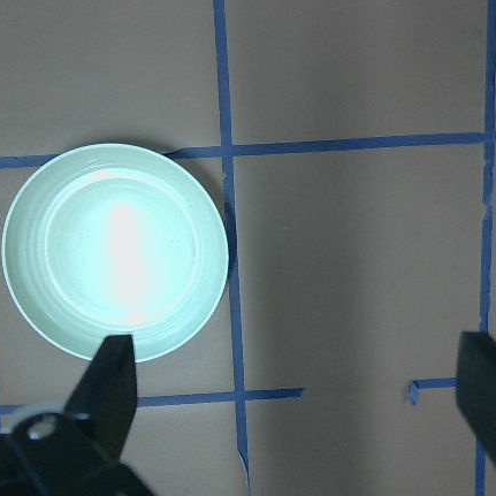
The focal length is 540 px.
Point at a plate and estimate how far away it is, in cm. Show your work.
Position in the image: (115, 239)
Opposite edges: (2, 246), (227, 256)
Span in pixels = √((227 - 2)² + (256 - 246)²) = 225 px
Real span ≈ 19.6 cm
Depth = focal length · real span / span in pixels = 540 · 19.6 / 225 = 47.0 cm
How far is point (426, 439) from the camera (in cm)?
53.9
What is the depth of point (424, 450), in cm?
54.1
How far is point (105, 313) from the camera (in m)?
0.499
